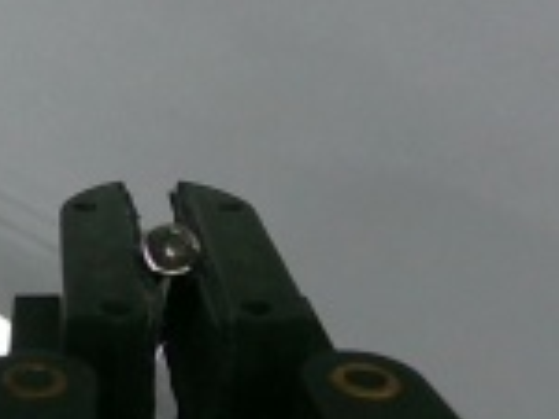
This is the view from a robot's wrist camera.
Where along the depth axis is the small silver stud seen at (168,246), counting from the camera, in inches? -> About 3.6 inches.
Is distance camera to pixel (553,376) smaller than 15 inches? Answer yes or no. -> Yes
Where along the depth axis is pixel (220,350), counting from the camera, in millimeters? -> It's 79 millimeters away.
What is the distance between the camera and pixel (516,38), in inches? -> That's 7.2 inches.
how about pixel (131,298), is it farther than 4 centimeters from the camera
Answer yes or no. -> Yes
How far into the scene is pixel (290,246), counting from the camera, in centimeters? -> About 15.6 centimeters.
